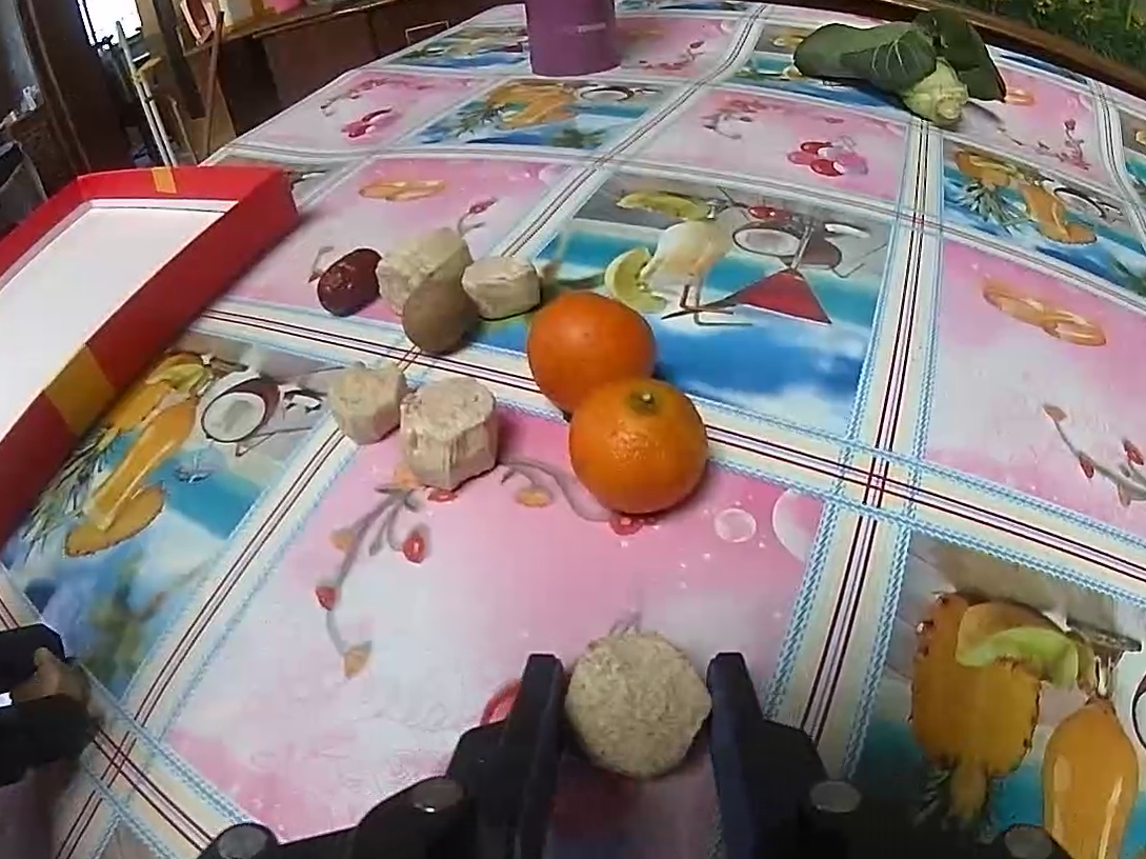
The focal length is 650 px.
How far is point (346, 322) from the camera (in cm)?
21.3
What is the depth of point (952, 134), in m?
0.316
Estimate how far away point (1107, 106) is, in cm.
32.1
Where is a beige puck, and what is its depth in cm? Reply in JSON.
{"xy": [636, 706], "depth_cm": 11.4}
